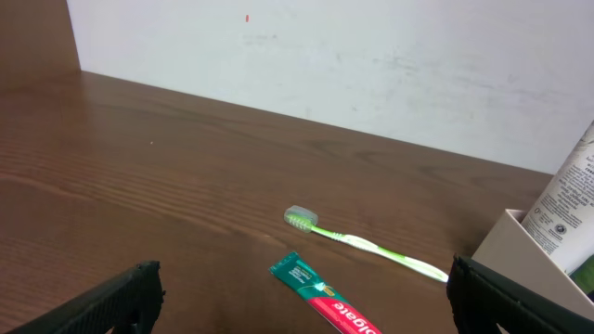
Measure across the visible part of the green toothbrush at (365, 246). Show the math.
Actual span ≈ 18.7 cm
Opposite edges: (285, 211), (442, 281)
Span in pixels = √((442 - 285)² + (281 - 211)²) = 172 px
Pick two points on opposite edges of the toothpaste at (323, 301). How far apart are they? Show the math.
Actual span ≈ 2.2 cm
Opposite edges: (316, 309), (334, 290)
Span in pixels = √((334 - 316)² + (309 - 290)²) = 26 px
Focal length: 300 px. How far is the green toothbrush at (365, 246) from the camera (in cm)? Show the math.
Distance = focal length · actual span / span in pixels = 300 · 18.7 / 172 = 32.6 cm
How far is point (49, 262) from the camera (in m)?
0.265
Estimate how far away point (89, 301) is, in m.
0.067
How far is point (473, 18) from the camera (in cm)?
49.1
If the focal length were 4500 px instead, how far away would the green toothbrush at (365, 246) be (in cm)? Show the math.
Distance = focal length · actual span / span in pixels = 4500 · 18.7 / 172 = 489.2 cm
